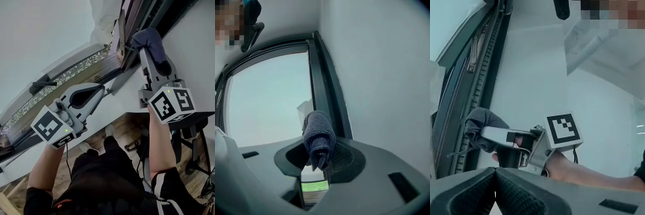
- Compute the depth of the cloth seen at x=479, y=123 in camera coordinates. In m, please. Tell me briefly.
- It's about 0.217 m away.
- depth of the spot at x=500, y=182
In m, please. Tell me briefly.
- 0.087 m.
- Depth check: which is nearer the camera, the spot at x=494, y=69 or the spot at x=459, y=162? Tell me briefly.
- That's the spot at x=459, y=162.
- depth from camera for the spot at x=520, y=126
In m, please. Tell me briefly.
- Roughly 0.343 m from the viewpoint.
